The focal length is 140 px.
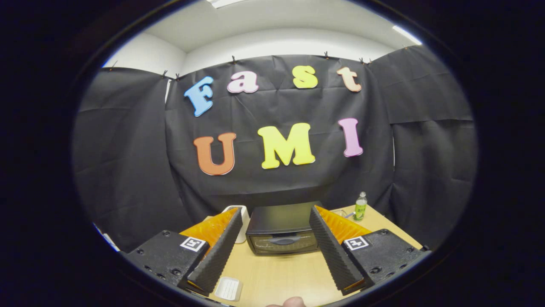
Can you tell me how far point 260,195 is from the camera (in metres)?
0.847

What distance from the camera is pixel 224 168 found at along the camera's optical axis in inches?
33.60

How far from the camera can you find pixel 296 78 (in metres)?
0.856

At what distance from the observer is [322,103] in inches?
34.15

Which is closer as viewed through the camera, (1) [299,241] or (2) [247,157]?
(1) [299,241]

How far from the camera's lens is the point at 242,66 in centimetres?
84.4

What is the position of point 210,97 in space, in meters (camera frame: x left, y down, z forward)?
(0.480, -0.523, 0.852)

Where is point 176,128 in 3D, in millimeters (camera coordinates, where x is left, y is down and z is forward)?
(746, -259, 833)

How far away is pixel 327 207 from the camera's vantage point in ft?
2.865

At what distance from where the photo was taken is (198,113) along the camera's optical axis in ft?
2.802

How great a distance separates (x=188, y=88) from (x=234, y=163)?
836 mm

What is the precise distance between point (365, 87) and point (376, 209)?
3.881 feet

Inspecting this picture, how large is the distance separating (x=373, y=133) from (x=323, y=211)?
3.443 feet

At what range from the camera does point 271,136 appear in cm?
87.1

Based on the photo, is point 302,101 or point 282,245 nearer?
point 282,245

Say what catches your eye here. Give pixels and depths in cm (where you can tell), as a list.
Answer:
- person (293, 302)
- small green-labelled bottle (360, 207): 55.0 cm
- small white ridged tray (228, 288)
- wooden table (276, 273)
- white container (245, 221)
- dark toaster oven (282, 229): 41.5 cm

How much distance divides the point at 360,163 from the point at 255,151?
2.447ft

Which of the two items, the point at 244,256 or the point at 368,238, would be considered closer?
the point at 368,238
